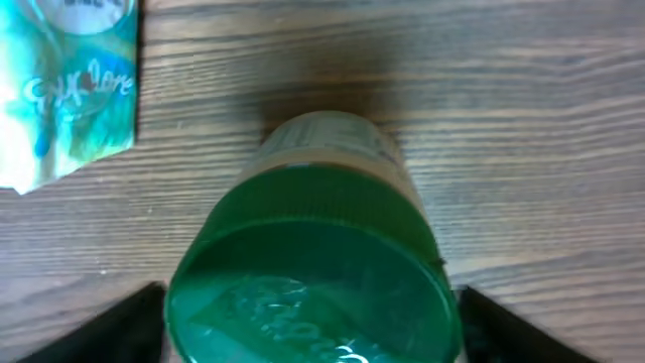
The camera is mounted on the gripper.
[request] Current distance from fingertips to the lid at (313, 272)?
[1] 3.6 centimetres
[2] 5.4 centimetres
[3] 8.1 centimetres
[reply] [1]
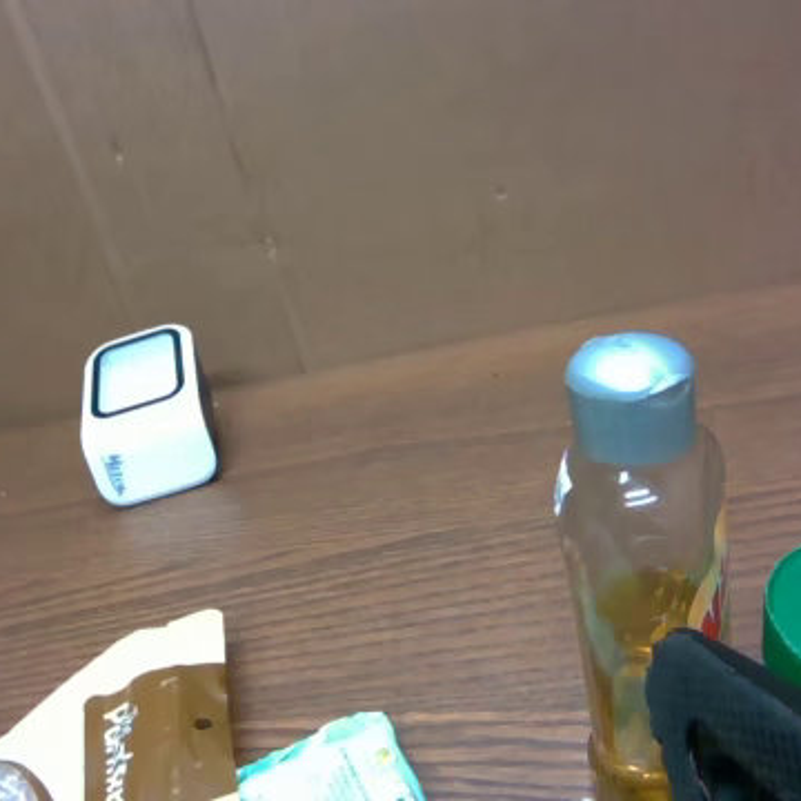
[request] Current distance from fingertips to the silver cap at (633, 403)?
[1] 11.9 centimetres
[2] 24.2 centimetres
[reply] [1]
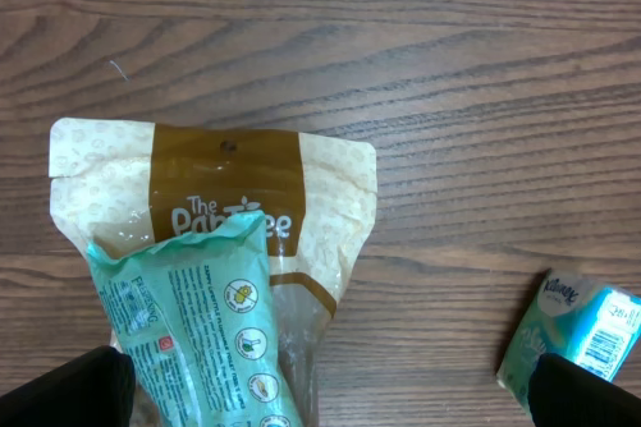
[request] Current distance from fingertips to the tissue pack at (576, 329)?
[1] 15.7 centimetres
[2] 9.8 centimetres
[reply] [1]
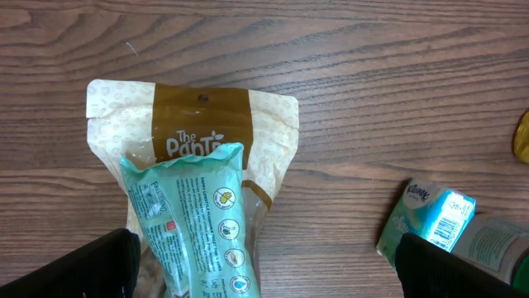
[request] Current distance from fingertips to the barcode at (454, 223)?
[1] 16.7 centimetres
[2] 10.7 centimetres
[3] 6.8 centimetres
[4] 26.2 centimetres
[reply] [1]
